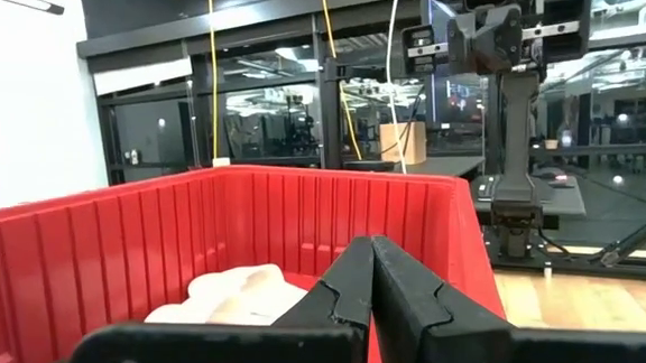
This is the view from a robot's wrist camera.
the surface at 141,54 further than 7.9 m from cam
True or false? False.
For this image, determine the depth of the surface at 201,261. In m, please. 0.63
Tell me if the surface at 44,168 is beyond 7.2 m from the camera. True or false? False.
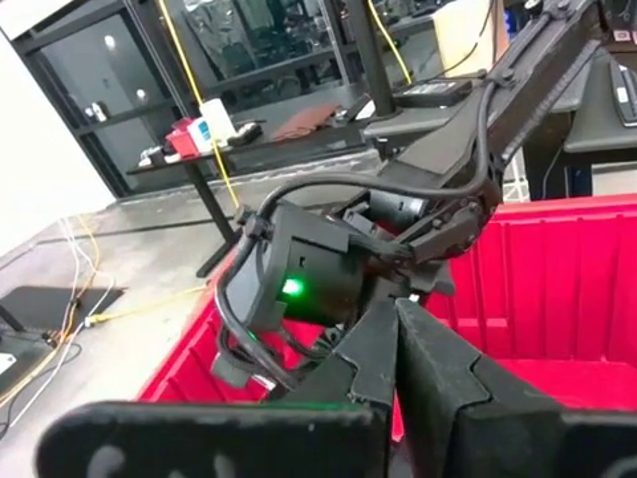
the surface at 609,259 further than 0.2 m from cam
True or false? True.
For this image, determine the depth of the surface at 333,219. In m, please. 0.27
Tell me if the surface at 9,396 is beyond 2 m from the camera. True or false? True.
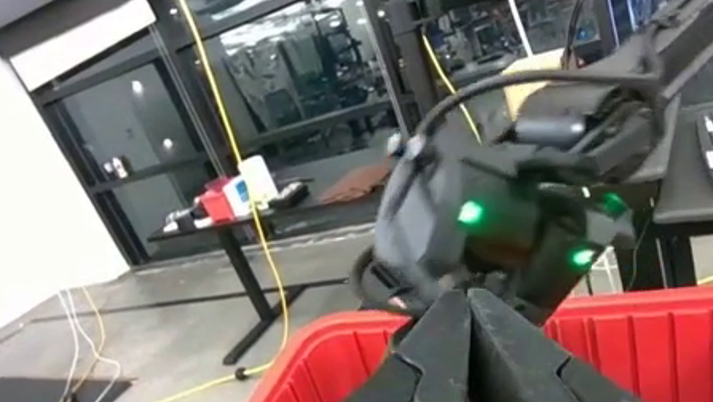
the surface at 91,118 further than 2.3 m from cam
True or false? True.
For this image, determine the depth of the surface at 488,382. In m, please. 0.08
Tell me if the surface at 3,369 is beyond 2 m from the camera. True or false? True.
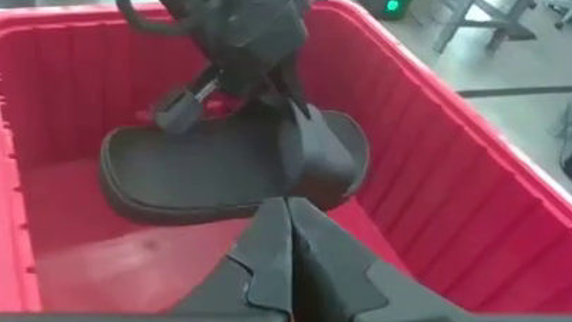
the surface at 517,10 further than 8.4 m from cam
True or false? False.
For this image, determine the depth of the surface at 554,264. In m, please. 0.43
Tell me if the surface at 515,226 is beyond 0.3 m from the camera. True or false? True.
